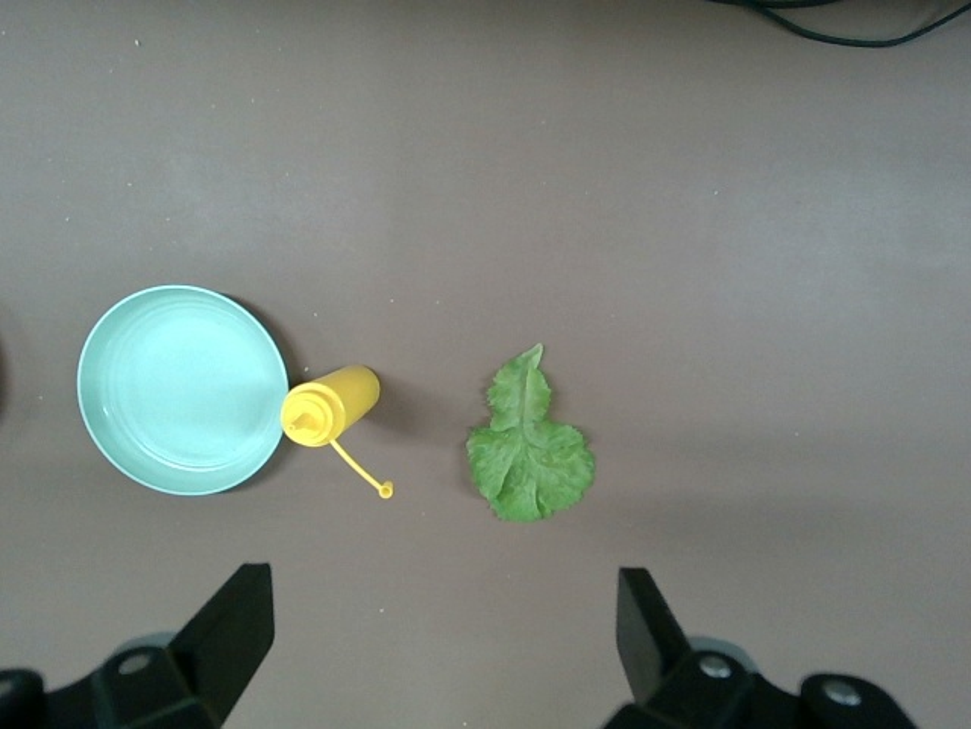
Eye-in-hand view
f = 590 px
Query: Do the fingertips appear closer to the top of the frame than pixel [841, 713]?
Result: yes
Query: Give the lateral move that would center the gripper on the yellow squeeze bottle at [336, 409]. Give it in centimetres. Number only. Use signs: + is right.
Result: -9.8
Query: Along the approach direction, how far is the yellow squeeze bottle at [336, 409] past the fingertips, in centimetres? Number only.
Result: 26.4
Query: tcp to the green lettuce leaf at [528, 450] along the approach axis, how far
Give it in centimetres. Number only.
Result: 39.1
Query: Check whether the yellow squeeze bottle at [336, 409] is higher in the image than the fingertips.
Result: yes
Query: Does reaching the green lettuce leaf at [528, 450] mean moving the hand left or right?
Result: right
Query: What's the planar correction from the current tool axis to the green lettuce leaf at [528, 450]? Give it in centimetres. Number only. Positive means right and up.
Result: (5.2, -6.5)
